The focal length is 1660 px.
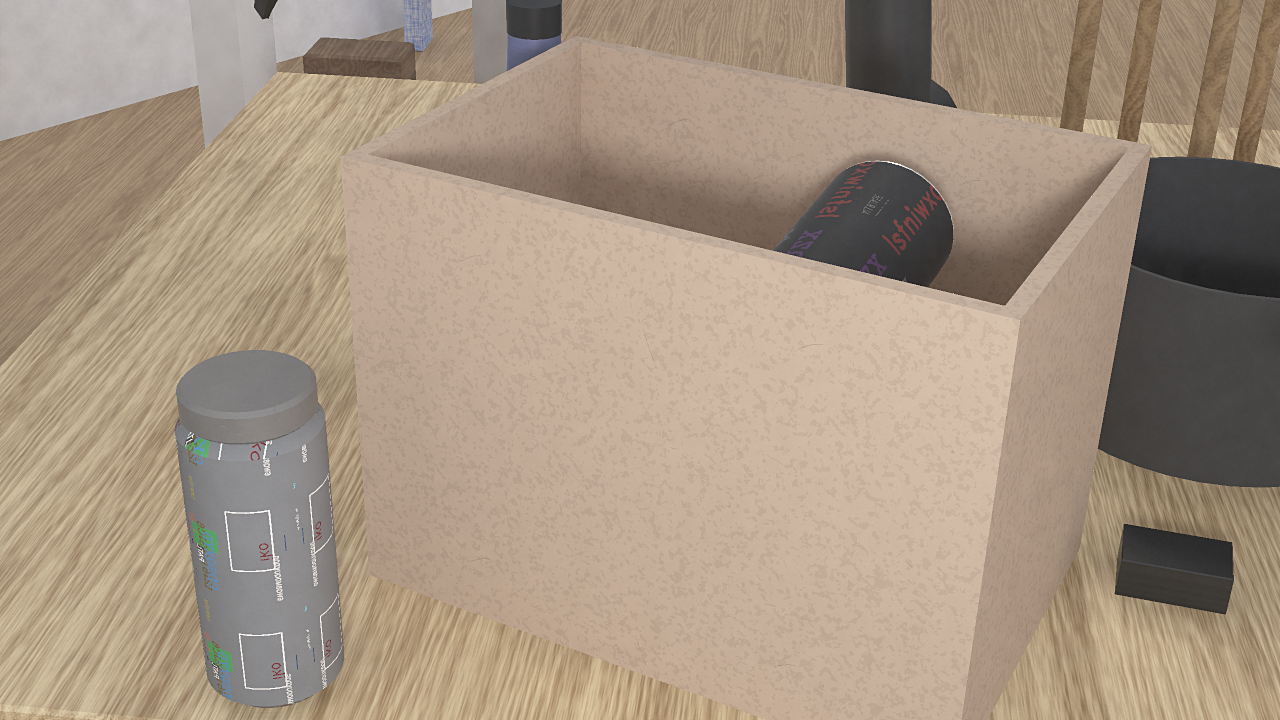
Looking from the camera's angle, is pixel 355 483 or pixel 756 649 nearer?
pixel 756 649

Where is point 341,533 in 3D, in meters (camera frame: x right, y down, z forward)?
(-0.153, 0.089, 0.849)

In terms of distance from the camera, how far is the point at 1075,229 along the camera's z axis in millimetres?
662

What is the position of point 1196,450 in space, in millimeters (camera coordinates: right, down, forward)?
(302, 49, 901)

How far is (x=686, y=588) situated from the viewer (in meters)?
0.721

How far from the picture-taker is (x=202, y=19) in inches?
83.70

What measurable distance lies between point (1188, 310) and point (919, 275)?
20.8cm

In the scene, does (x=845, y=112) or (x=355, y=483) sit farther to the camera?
(x=355, y=483)

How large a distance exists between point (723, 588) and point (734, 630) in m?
0.021

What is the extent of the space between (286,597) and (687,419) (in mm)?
185

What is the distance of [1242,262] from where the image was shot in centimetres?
104.2

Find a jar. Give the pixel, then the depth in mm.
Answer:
(260, 526), 678 mm

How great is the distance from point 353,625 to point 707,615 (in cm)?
17.6

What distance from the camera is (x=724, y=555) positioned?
70.3 centimetres

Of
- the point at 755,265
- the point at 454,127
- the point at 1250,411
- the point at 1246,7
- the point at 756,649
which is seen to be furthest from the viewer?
the point at 1246,7

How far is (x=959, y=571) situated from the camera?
648 mm

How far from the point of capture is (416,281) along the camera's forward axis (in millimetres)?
722

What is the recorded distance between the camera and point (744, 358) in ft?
2.150
